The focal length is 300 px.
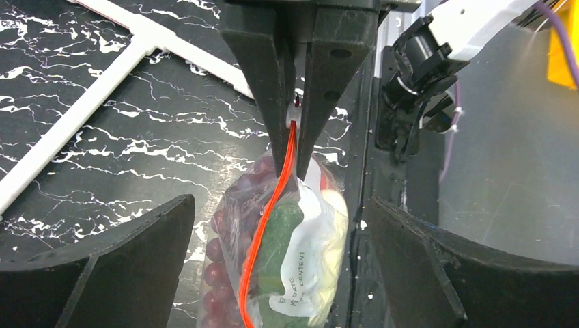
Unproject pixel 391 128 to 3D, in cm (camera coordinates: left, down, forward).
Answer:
(-17.3, -6.2, 47.4)

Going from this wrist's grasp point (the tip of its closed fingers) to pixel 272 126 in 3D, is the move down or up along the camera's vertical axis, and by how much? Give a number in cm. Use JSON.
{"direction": "up", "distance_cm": 4.0}

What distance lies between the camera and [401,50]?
15.51 inches

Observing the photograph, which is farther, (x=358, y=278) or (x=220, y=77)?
(x=220, y=77)

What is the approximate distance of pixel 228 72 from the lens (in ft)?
1.493

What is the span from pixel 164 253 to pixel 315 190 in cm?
12.4

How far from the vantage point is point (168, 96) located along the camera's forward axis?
460 millimetres

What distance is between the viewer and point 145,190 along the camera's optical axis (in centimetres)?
41.2

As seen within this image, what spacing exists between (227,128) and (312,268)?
29.8cm

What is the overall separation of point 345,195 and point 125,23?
0.439 meters

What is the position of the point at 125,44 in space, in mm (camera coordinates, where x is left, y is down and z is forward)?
(261, -201, 481)

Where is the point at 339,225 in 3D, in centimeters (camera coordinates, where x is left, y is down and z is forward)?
(-4.3, 4.6, 23.2)

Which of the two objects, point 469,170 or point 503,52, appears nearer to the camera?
point 469,170

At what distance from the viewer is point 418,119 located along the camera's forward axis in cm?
47.6

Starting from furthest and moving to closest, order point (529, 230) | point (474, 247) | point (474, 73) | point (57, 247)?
point (474, 73) → point (529, 230) → point (57, 247) → point (474, 247)

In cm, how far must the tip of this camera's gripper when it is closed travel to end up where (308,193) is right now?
5.2

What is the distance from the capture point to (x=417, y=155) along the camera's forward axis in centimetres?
47.1

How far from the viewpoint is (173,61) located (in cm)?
48.1

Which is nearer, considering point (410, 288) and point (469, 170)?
point (410, 288)

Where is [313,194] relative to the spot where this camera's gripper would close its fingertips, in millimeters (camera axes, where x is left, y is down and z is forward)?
(-22, 1, 49)

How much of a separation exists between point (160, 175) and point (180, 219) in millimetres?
320

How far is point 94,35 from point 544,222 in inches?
30.88

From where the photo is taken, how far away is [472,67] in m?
0.537

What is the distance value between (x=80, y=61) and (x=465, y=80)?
65.3cm

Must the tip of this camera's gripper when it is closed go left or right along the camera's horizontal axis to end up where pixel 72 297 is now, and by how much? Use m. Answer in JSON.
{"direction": "left", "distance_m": 0.044}

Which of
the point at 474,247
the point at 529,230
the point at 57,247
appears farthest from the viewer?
the point at 529,230

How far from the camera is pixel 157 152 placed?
1.413 ft
